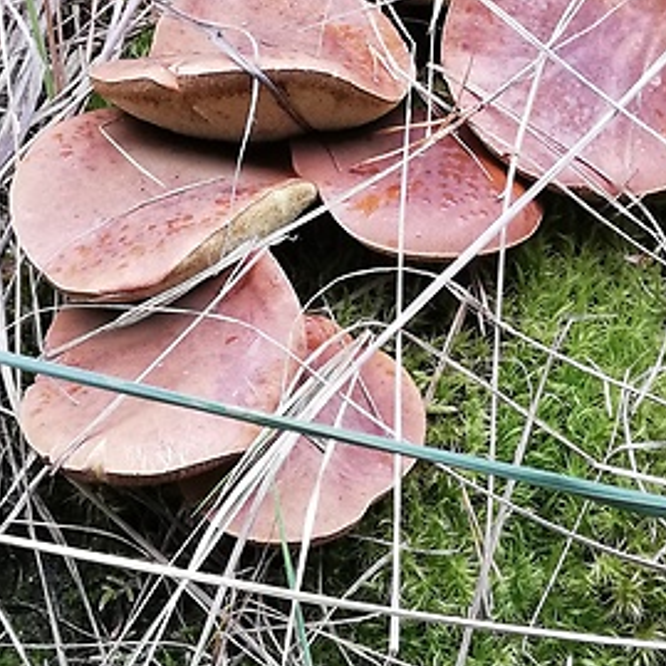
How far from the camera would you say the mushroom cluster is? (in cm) 44.5 cm.
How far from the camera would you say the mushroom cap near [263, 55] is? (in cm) 42.5 cm.
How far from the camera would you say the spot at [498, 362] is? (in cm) 44.2 cm.
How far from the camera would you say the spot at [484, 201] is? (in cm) 43.5 cm.
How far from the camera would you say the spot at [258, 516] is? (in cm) 40.3 cm.
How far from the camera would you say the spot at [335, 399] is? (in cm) 41.9 cm.
